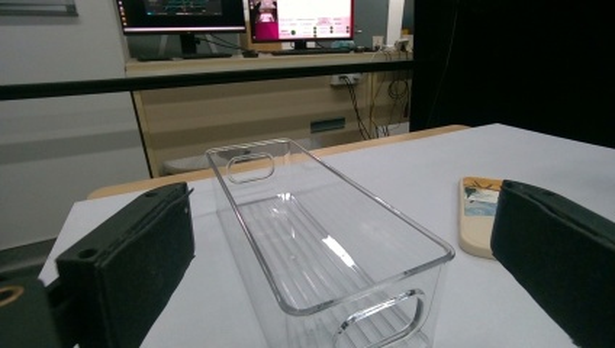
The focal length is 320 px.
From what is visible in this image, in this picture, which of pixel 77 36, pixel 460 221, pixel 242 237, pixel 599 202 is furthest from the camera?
pixel 77 36

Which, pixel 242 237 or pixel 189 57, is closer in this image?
pixel 242 237

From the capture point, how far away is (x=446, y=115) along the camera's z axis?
1.590 metres

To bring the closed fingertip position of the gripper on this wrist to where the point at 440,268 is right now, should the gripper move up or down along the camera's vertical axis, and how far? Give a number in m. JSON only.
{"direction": "down", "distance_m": 0.043}

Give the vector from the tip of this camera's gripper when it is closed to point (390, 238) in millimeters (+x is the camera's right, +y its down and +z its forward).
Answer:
(47, 39, 104)

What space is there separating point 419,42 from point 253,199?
142.3cm

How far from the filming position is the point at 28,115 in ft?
3.772

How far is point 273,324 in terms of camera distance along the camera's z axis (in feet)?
0.554

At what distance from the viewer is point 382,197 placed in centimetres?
38.7

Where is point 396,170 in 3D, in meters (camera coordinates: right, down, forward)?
(0.133, -0.004, 0.468)

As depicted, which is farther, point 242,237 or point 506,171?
point 506,171

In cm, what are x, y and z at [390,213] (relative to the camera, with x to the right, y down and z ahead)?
(5.6, 2.7, 21.1)

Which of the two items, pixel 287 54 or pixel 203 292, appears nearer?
pixel 203 292

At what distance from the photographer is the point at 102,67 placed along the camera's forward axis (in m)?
1.192

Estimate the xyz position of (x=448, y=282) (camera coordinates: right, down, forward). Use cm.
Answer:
(11.3, 8.7, 25.0)

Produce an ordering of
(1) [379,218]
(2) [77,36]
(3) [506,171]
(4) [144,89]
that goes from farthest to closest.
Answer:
(2) [77,36]
(4) [144,89]
(3) [506,171]
(1) [379,218]

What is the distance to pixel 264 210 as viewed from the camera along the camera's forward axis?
0.359m

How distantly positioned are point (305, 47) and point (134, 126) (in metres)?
1.117

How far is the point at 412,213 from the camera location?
351 millimetres

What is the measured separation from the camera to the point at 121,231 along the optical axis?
63 millimetres

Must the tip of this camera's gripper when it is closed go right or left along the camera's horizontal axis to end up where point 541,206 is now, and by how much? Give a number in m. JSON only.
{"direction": "right", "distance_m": 0.046}

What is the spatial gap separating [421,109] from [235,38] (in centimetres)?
114.8

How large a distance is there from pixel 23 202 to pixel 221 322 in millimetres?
1458

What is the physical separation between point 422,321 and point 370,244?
0.077 m

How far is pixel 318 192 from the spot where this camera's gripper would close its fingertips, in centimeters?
20.1

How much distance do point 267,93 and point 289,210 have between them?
4.174 ft

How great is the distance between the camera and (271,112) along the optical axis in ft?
5.213
